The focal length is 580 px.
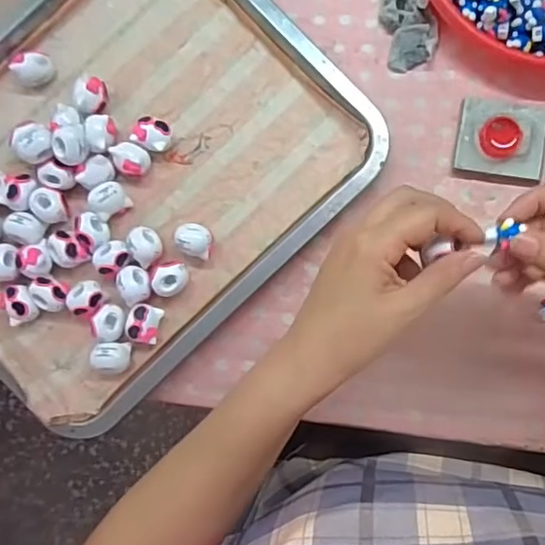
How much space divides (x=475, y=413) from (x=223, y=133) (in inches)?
10.55

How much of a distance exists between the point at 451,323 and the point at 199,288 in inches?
7.09

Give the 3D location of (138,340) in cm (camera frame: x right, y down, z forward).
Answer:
(-8.6, 4.9, 40.8)

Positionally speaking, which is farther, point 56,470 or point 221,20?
point 56,470

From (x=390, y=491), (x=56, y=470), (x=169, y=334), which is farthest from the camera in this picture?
(x=56, y=470)

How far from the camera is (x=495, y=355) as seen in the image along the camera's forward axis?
384 millimetres

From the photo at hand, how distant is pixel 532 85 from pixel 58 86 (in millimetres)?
339

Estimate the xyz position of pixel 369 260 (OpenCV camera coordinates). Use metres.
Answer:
(0.054, -0.005, 0.302)

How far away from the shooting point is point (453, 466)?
402 millimetres

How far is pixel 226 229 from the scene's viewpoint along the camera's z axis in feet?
1.388

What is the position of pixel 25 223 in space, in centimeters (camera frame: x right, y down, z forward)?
(-16.2, -3.1, 42.4)

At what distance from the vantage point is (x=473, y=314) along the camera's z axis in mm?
385

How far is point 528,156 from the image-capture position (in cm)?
38.0

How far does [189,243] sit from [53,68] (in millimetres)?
162

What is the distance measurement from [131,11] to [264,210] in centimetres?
17.2

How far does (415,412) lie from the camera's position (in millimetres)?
389

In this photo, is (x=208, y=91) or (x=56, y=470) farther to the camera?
(x=56, y=470)

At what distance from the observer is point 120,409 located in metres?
0.406

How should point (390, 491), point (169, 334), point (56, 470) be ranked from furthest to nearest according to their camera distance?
point (56, 470) → point (169, 334) → point (390, 491)

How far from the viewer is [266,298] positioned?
41.2cm

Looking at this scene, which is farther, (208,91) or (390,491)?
(208,91)

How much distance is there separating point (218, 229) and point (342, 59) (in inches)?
5.88

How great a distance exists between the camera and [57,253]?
42.3cm
